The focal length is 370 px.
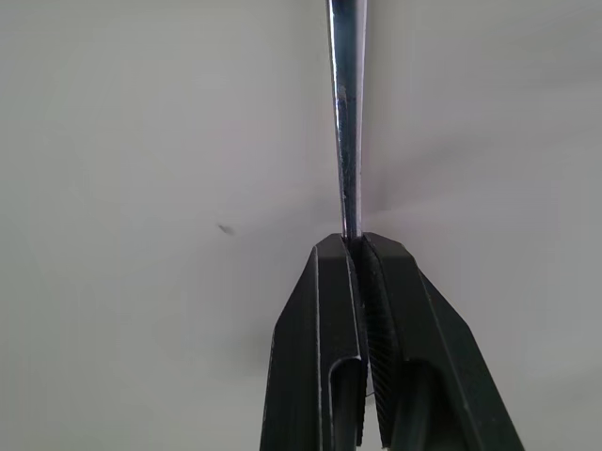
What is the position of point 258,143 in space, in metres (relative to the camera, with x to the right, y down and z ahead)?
(-0.010, -0.021, 0.098)

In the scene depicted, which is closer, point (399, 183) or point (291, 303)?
point (291, 303)

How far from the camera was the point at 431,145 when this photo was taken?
0.100 m

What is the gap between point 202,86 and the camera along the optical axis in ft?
0.303

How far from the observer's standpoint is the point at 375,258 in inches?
3.05

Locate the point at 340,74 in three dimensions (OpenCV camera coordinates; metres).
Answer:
(0.010, -0.033, 0.080)

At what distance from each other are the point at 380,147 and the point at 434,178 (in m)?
0.018

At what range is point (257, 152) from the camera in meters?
0.098

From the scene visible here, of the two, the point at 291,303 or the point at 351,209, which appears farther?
the point at 351,209

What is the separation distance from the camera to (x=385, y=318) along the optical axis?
0.066m

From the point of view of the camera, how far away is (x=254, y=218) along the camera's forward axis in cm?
10.5

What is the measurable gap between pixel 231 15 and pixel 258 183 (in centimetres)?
4.1

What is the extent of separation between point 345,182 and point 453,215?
0.036 metres

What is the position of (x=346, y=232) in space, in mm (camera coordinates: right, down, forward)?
(14, 2, 100)

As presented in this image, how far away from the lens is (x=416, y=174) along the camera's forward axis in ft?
0.334

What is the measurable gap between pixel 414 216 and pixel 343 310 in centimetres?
5.0

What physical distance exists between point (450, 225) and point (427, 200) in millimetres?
11

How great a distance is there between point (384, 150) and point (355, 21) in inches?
1.29

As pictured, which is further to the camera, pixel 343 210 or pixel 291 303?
pixel 343 210

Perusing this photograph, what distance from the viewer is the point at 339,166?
0.095 m

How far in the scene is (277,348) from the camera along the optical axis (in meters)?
0.063
